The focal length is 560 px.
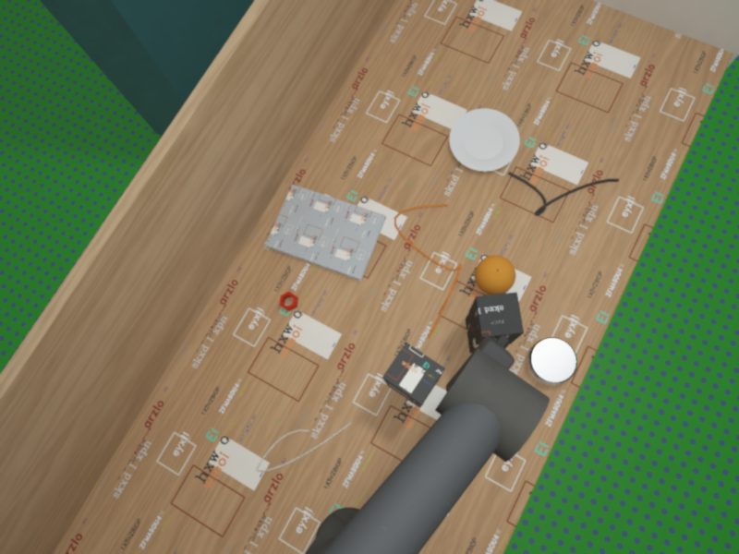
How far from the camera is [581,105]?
1.17 metres

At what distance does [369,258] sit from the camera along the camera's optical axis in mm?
1123

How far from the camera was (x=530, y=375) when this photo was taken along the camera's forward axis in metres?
1.04

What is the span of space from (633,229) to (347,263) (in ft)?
1.84

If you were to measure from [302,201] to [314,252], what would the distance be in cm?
11.3

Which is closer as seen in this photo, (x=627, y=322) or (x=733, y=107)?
(x=627, y=322)

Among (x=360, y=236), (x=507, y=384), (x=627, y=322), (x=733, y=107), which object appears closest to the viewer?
(x=507, y=384)

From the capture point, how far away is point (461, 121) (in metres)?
1.17

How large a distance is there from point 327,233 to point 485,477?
546 mm

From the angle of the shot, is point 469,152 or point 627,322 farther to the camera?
point 627,322

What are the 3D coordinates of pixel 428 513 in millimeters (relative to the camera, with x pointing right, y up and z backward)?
(54, -217, -515)

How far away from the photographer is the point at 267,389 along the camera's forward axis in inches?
42.25

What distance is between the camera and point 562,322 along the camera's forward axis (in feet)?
3.49

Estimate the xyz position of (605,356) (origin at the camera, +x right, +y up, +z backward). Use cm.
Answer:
(73.7, -25.0, -176.1)

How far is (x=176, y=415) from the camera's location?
1.07m

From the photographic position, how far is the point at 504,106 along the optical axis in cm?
118.7

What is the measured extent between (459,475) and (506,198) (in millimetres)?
714

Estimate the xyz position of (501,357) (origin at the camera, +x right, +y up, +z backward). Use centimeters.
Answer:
(17.5, -10.7, -74.9)

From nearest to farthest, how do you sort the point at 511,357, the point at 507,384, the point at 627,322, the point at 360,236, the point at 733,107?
the point at 507,384
the point at 511,357
the point at 360,236
the point at 627,322
the point at 733,107

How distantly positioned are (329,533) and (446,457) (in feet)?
1.33

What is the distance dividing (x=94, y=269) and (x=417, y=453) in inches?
19.69

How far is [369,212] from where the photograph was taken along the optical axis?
44.60 inches
